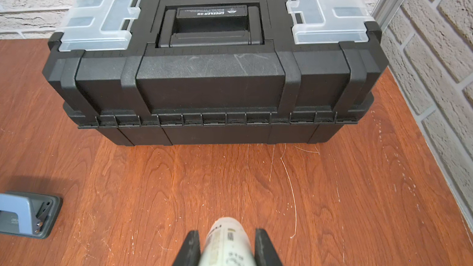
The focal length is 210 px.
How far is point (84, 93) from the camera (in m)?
0.243
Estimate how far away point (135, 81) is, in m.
0.229
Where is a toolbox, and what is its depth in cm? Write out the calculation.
Pixel: (240, 59)
Edge pixels: (44, 68), (384, 54)
Span in the image = √((384 − 44)² + (68 − 54)²) = 340 px
True span ≈ 38.3 cm
Depth = focal length × true span ÷ span in the image = 210 × 38.3 ÷ 340 = 23.7 cm
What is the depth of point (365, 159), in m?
0.346
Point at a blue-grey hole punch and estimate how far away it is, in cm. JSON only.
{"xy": [23, 214], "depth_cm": 28.2}
